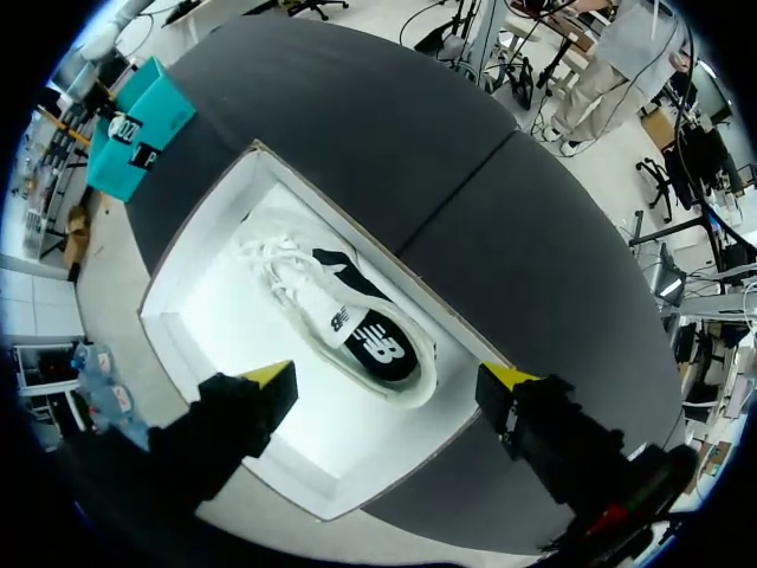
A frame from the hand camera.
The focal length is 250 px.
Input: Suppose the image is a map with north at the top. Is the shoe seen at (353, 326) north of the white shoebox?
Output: Yes.
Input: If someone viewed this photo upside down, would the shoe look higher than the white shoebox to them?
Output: No.
